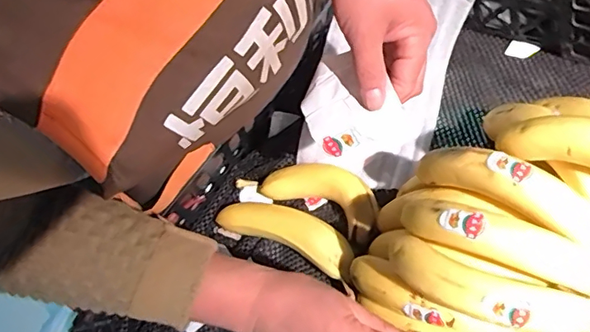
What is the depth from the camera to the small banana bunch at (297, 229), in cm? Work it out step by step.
Opposite edges: (216, 221), (353, 293)
Actual span parallel to the image plane: about 17.1 cm
Span in the image = sqrt((353 - 216)^2 + (293 - 221)^2) = 155 px
Focal length: about 500 px
Depth = focal length * actual span / span in the image = 500 * 17.1 / 155 = 55.2 cm
